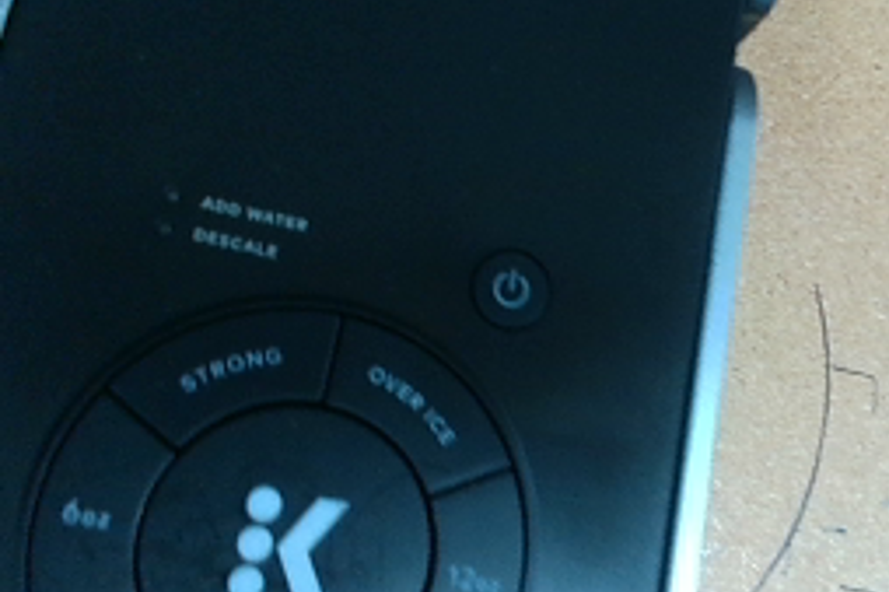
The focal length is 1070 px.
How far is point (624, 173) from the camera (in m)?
0.170
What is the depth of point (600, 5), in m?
0.175
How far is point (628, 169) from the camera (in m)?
0.171
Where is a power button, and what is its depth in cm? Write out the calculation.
Location: (512, 281)
Edges: (511, 253), (511, 327)
Apparent size = 327 - 253 = 74 px
Real size ~ 1.1 cm
Depth = focal length * real size / apparent size = 1070 * 1.1 / 74 = 15.9 cm
